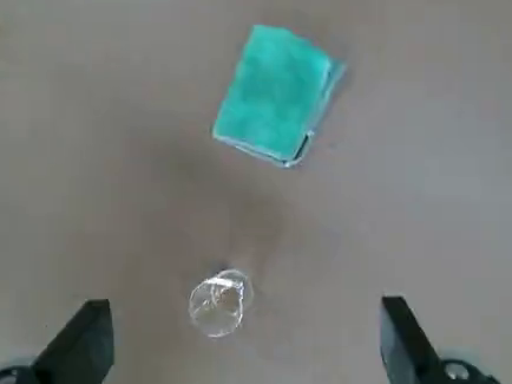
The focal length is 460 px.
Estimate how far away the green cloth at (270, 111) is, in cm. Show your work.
Actual size ≈ 14.7 cm
Edge pixels: (252, 153), (302, 38)
Size in pixels = √((302 − 252)² + (153 − 38)²) = 125 px
Depth = focal length × actual size / size in pixels = 460 × 14.7 / 125 = 54.1 cm
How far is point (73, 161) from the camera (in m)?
0.597
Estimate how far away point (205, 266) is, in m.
0.557
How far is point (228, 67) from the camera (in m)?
0.568
